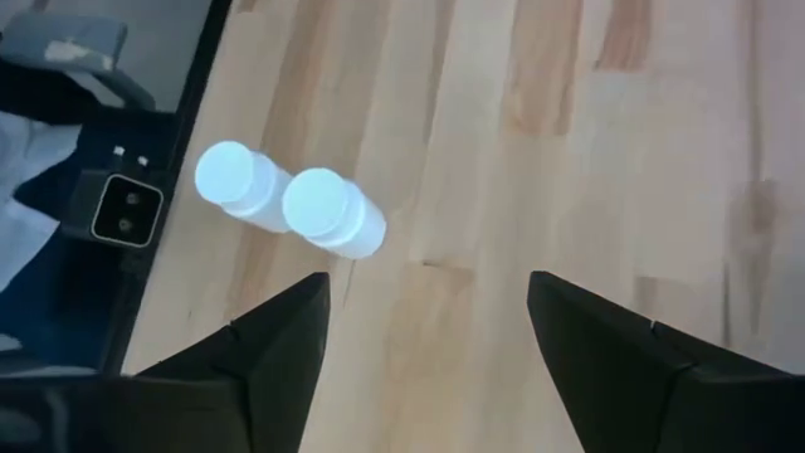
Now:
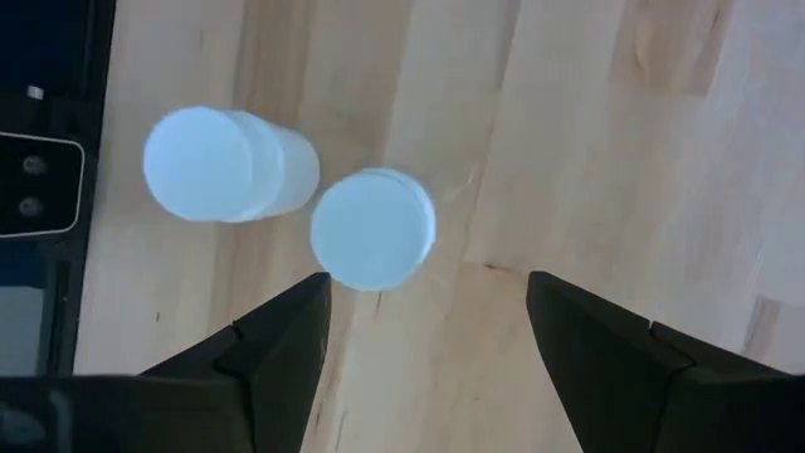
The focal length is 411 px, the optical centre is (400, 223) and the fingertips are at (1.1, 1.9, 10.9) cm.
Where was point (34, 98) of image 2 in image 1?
[141, 164]
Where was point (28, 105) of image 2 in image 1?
[137, 167]
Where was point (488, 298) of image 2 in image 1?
[426, 288]
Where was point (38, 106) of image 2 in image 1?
[142, 167]
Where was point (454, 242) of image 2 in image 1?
[400, 246]
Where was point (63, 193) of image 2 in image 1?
[145, 219]
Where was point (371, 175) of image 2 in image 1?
[325, 170]
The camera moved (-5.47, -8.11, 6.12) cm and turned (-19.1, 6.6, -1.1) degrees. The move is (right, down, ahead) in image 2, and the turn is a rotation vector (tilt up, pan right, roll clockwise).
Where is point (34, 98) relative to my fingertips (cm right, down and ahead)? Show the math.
Same point in image 1: (141, 164)
Lens distortion: small
Without the rotation = (141, 164) rotated by (19.1, -6.6, 1.1) degrees = (33, -9)
Shift in y = -9 - 98 = -107 px
Pixels from centre = -9 - 223 = -232 px
Depth = (focal length * move down - pixels from centre * move ahead) / shift = (411 * (-8.11) - (-232) * 6.12) / (-107) = (-3333.21 - (-1419.84)) / (-107) = -1913.37 / (-107) = 17.9 cm
Right of the camera: about -16.2 cm
Down from the camera: about -5.5 cm
From the fingertips = (right, down, depth) - fingertips = (-16.2, -5.5, 17.9) - (1.1, 1.9, 10.9) = (-17.3, -7.4, 7.0) cm
Would the fingertips close on that exact spot? no
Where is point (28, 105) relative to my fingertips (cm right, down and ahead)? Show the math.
Same point in image 1: (137, 167)
Lens distortion: small
Without the rotation = (137, 167) rotated by (19.1, -6.6, 1.1) degrees = (29, -6)
Shift in y = -6 - 105 = -111 px
Pixels from centre = -6 - 223 = -229 px
Depth = (focal length * move down - pixels from centre * move ahead) / shift = (411 * (-8.11) - (-229) * 6.12) / (-111) = (-3333.21 - (-1401.48)) / (-111) = -1931.73 / (-111) = 17.4 cm
Right of the camera: about -16.0 cm
Down from the camera: about -5.1 cm
From the fingertips = (right, down, depth) - fingertips = (-16.0, -5.1, 17.4) - (1.1, 1.9, 10.9) = (-17.1, -7.0, 6.5) cm
Would the fingertips close on that exact spot? no
